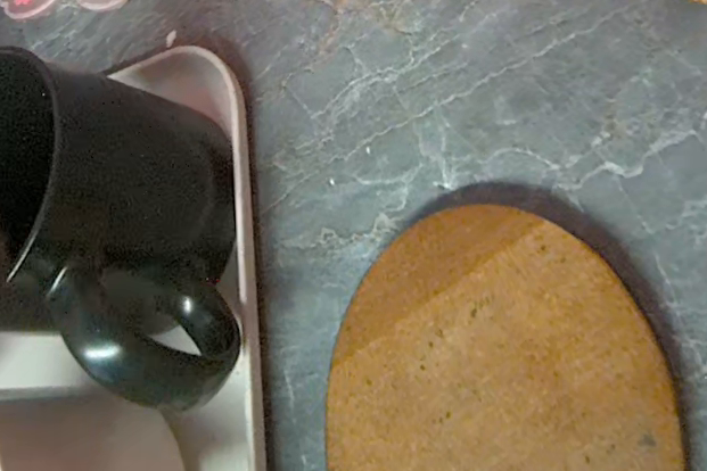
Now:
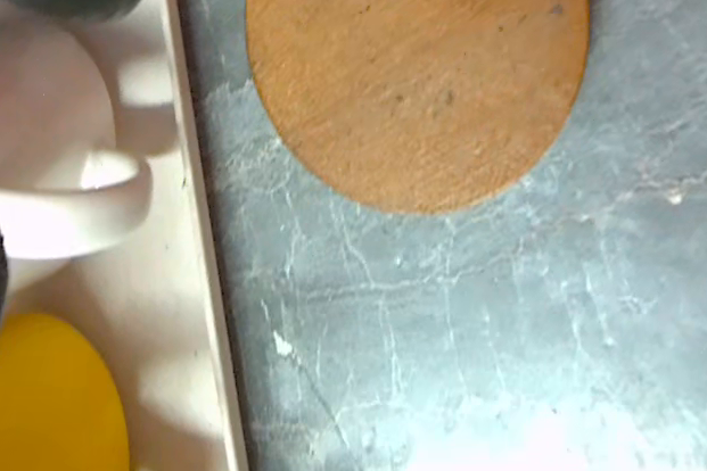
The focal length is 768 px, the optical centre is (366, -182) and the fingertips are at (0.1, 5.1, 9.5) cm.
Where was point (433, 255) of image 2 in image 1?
out of view
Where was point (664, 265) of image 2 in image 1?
out of view
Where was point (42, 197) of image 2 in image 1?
out of view
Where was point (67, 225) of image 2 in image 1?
out of view
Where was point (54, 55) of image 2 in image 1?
[139, 435]
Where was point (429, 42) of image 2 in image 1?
[512, 467]
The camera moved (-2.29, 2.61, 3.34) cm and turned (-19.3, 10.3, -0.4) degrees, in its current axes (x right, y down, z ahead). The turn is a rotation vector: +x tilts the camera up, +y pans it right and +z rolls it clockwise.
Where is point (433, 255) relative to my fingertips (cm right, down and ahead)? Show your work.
Same point in image 1: out of view, so can't triangulate
Estimated depth: about 23.2 cm
Right of the camera: about 2.0 cm
Down from the camera: about 12.4 cm
From the fingertips = (right, down, depth) - fingertips = (2.0, 12.4, 23.2) - (0.1, 5.1, 9.5) = (1.9, 7.3, 13.7) cm
Between the fingers? no
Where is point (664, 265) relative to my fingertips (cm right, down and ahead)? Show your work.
Same point in image 1: out of view, so can't triangulate
Estimated depth: about 21.2 cm
Right of the camera: about 8.2 cm
Down from the camera: about 11.6 cm
From the fingertips = (right, down, depth) - fingertips = (8.2, 11.6, 21.2) - (0.1, 5.1, 9.5) = (8.1, 6.5, 11.7) cm
Between the fingers? no
